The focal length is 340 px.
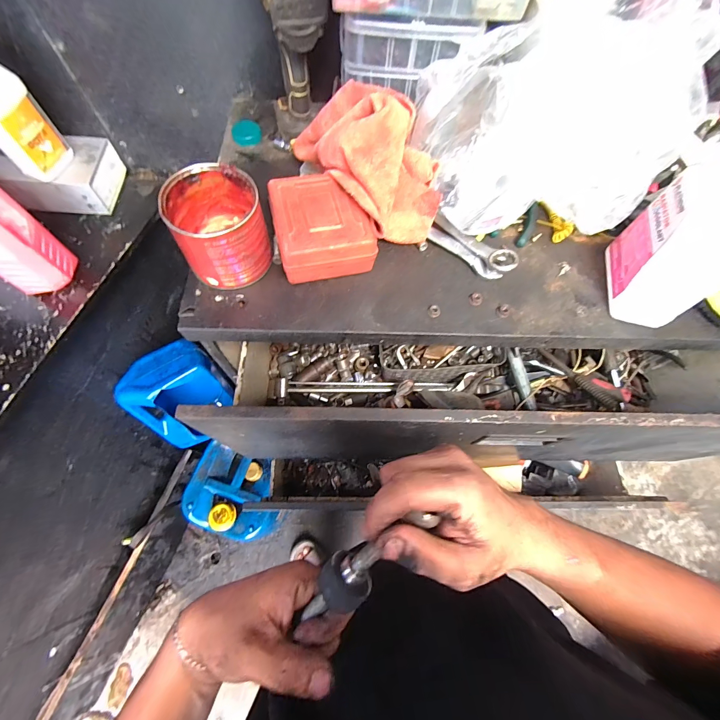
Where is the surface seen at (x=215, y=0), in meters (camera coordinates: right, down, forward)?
(-0.205, -0.509, 0.476)

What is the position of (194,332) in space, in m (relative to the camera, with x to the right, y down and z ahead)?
(-0.197, -0.033, 0.400)

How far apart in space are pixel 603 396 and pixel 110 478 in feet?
3.778

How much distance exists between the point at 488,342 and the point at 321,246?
0.766 feet

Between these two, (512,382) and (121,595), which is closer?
(512,382)

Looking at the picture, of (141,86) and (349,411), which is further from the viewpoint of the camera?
(141,86)

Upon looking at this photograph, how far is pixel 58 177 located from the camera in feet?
2.010

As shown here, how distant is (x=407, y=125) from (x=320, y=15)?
15.7 cm

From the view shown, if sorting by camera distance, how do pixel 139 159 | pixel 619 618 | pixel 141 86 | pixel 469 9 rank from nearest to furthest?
pixel 619 618 < pixel 469 9 < pixel 141 86 < pixel 139 159

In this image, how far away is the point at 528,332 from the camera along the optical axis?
41.6 cm

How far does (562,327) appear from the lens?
42.1cm

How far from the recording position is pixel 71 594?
868 mm

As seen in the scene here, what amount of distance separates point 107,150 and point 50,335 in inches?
15.18

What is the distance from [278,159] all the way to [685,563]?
6.726ft

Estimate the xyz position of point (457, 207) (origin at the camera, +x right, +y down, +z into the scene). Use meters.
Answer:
(0.121, -0.189, 0.416)

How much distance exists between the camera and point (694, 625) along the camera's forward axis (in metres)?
0.244

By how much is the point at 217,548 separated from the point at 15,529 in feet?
2.268

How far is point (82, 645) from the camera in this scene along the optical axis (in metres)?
0.929

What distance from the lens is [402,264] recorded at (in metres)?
0.449

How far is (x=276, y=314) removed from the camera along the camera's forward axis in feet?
1.337

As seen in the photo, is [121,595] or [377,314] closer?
[377,314]

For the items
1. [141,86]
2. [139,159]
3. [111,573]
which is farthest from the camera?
[111,573]

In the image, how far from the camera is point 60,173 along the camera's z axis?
613 mm
